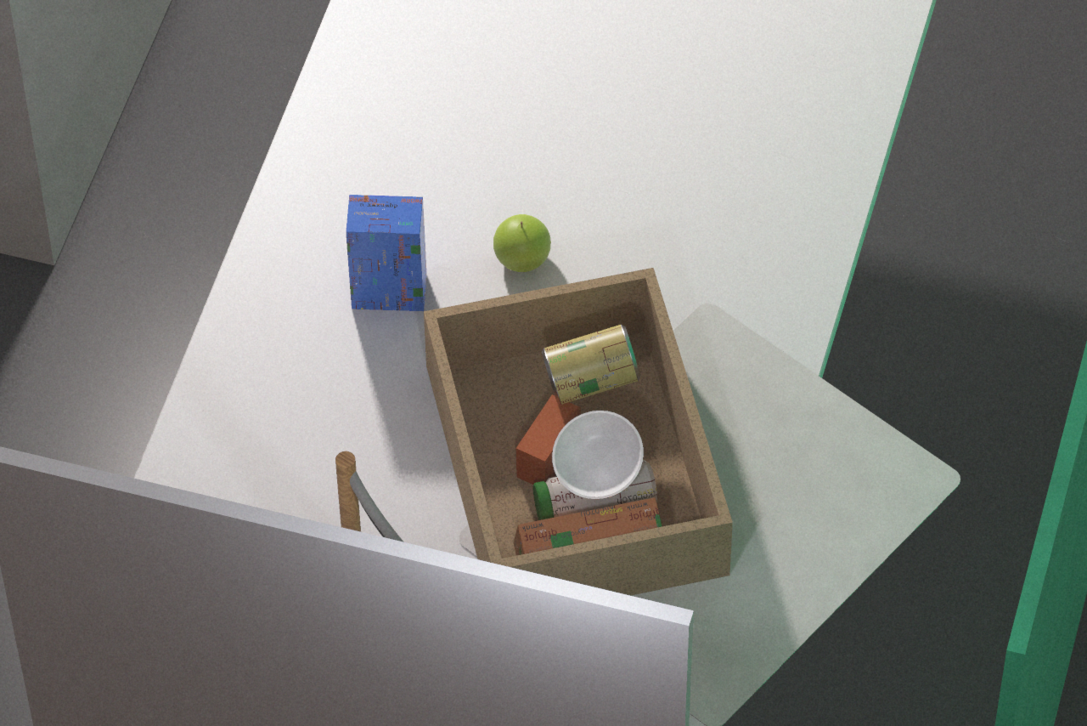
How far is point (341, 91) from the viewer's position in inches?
223.52

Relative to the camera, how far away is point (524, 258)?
5449 millimetres

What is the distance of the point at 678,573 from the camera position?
17.012ft

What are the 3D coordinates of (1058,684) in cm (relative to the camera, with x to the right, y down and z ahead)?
(70.9, 44.2, 577.1)

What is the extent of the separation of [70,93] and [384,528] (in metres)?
1.633

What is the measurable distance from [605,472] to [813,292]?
438mm

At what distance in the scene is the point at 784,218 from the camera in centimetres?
554.6

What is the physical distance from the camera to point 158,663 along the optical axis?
4.936 m

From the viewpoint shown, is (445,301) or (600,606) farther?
(445,301)

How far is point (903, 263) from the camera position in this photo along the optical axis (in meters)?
6.452

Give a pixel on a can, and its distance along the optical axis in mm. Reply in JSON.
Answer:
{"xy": [591, 364], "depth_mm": 5234}

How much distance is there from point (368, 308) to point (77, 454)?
3.105 feet

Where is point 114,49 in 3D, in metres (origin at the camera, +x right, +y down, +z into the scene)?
(-0.667, -0.486, 6.514)

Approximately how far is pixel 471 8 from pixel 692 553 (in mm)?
982

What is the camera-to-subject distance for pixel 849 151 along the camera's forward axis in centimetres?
561.0

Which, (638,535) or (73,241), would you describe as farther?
(73,241)

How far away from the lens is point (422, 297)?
17.835 ft

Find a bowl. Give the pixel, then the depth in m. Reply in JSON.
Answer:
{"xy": [598, 455], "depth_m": 5.229}
